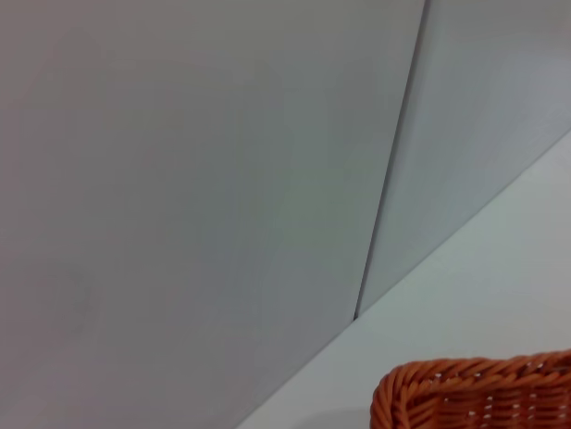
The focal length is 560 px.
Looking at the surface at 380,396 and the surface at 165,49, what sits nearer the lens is the surface at 165,49.
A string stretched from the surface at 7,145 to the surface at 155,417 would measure 0.154 m.
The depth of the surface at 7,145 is 0.138 m.
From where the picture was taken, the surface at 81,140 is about 0.153 m away.
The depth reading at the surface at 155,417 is 0.249 m.
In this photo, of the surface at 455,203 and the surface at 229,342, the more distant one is the surface at 455,203.
